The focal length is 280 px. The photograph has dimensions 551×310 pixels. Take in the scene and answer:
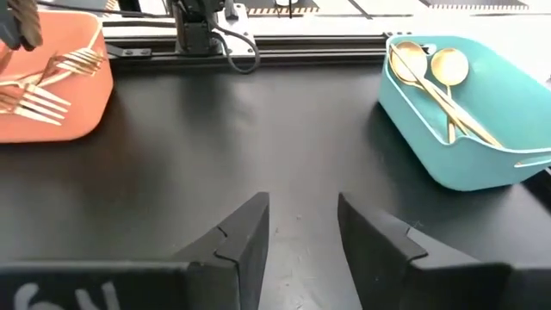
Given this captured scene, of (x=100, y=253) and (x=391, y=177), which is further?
(x=391, y=177)

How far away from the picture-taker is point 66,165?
274 millimetres

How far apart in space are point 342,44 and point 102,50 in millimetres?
352

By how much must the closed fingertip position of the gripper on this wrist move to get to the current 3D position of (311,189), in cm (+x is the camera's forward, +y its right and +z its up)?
(17.4, 2.2, -1.5)

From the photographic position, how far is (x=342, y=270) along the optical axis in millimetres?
229

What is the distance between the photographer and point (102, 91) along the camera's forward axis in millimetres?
301

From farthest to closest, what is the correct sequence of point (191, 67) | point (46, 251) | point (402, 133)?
point (191, 67), point (402, 133), point (46, 251)

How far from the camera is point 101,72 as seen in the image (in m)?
0.297

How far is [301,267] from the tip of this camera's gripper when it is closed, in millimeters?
139

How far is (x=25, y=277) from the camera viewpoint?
3.4 centimetres

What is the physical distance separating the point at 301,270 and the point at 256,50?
0.303 meters

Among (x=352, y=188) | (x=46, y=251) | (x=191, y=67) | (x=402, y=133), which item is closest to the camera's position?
(x=46, y=251)

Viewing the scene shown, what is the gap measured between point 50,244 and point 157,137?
0.137m

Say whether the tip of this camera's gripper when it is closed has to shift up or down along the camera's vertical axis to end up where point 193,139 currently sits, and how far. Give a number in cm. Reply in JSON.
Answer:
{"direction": "up", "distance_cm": 3.8}

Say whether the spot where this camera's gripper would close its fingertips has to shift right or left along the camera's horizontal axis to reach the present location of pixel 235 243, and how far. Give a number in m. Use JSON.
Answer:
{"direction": "left", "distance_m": 0.021}

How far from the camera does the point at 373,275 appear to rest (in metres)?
0.075

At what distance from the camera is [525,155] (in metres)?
0.242

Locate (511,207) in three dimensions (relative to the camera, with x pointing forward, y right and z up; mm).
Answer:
(290, 244, -53)

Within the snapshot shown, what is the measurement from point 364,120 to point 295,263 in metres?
0.215

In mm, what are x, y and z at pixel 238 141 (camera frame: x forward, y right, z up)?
(318, -47, 17)

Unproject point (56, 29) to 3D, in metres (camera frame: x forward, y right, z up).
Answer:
(0.319, -0.258, 0.146)

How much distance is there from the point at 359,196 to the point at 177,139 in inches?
8.09

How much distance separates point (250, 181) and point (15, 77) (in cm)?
31.7

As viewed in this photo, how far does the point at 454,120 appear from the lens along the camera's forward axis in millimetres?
331

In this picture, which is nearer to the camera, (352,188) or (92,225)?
(92,225)

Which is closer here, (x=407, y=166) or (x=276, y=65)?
(x=407, y=166)

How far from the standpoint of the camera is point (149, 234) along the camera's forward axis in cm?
23.5
